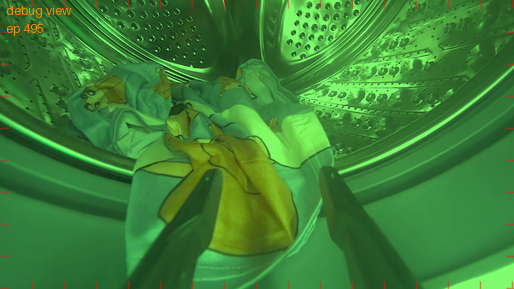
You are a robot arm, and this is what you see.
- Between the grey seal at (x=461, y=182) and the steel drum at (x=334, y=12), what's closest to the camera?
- The grey seal.
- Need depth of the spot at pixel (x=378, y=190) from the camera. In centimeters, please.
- 16.5 cm.
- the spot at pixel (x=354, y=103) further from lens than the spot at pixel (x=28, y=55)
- Yep.
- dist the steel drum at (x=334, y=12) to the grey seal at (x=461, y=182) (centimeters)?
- 32.4 cm.
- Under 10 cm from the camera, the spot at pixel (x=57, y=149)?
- Nope.
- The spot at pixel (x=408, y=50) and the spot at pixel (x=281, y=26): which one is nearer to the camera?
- The spot at pixel (x=408, y=50).
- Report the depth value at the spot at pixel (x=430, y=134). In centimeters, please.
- 16.8 cm.
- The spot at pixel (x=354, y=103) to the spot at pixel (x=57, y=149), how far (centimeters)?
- 33.0 cm.
